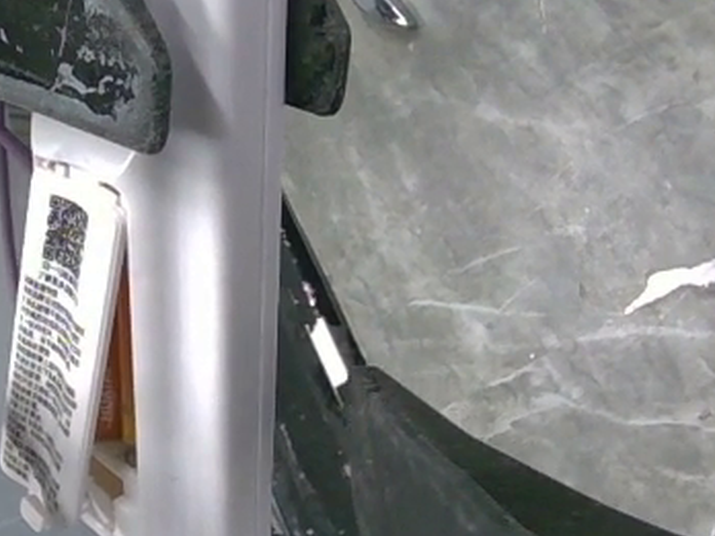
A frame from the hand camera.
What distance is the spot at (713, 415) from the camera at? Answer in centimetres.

The depth is 29.4 cm.

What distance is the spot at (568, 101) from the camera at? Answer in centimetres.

The depth is 31.8 cm.

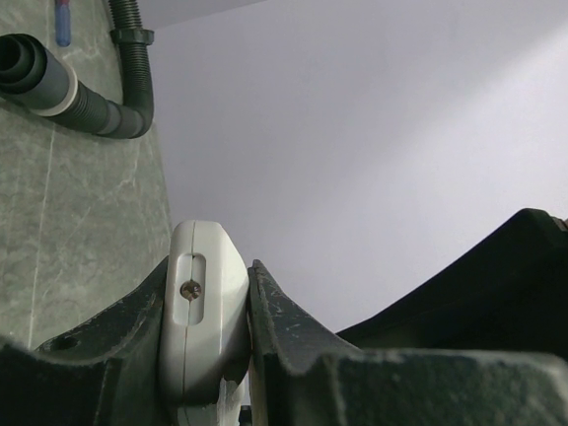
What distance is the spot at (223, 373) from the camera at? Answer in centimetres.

The depth is 9.6 cm.

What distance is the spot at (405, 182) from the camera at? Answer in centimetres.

The depth is 85.7 cm.

